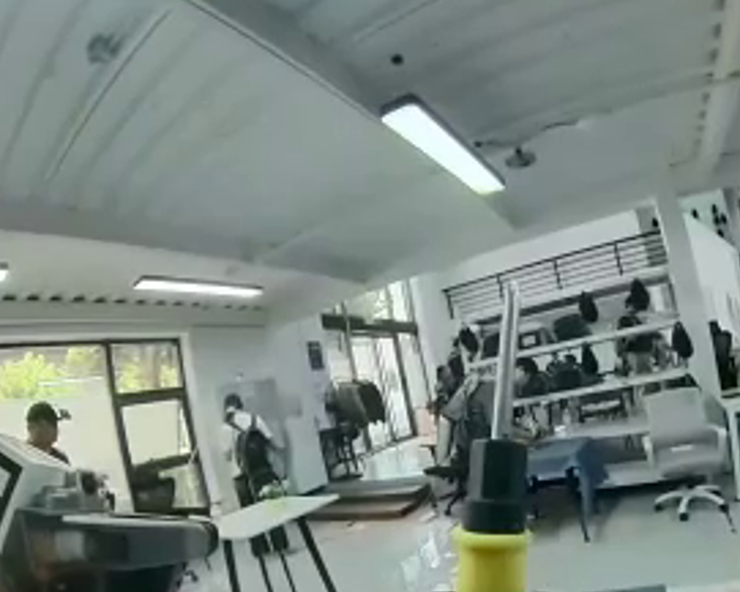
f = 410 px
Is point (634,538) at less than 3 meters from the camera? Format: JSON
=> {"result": true}
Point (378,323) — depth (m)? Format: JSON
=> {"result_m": 5.69}
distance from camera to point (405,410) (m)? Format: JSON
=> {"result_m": 5.48}
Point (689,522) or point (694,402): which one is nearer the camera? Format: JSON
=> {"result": "point (689,522)"}
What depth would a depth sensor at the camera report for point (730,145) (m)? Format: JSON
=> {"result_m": 2.70}
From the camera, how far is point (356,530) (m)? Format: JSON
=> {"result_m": 3.80}
